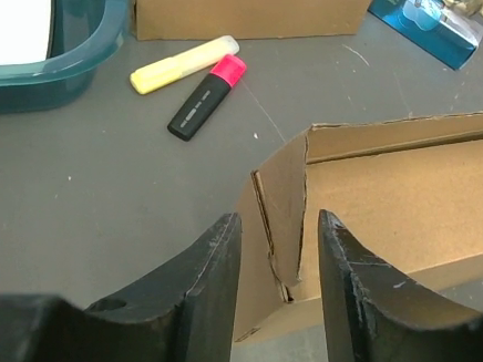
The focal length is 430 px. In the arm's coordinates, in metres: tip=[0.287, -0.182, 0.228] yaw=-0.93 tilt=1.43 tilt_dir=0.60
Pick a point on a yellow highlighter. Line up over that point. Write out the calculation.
Yellow highlighter: pixel (166, 71)
Going straight down, the gripper lands at: (202, 335)
Error right in the picture ≈ -0.058 m
Error up in the picture ≈ 0.229 m
Picture right, in the arm's axes = (cos(yaw), sin(yaw)) = (cos(-0.93), sin(-0.93)) = (0.598, -0.802)
Picture up, in the arm's axes = (-sin(yaw), cos(yaw)) = (0.802, 0.598)
Move = error right × picture right + error up × picture up = -0.058 × (0.598, -0.802) + 0.229 × (0.802, 0.598) = (0.149, 0.183) m
New position = tip + move = (0.287, -0.182) + (0.149, 0.183) = (0.436, 0.001) m
Length of the move = √(0.149² + 0.183²) = 0.236 m
Lined up already (within 0.02 m)? 0.236 ≥ 0.02, so no
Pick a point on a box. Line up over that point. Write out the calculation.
Box: pixel (454, 198)
Going straight down, the gripper lands at: (202, 335)
Error right in the picture ≈ 0.101 m
Error up in the picture ≈ 0.038 m
Picture right, in the arm's axes = (cos(yaw), sin(yaw)) = (cos(-0.93), sin(-0.93)) = (0.598, -0.802)
Picture up, in the arm's axes = (-sin(yaw), cos(yaw)) = (0.802, 0.598)
Move = error right × picture right + error up × picture up = 0.101 × (0.598, -0.802) + 0.038 × (0.802, 0.598) = (0.091, -0.058) m
New position = tip + move = (0.287, -0.182) + (0.091, -0.058) = (0.378, -0.240) m
Length of the move = √(0.091² + (-0.058)²) = 0.108 m
Lined up already (within 0.02 m)? 0.108 ≥ 0.02, so no
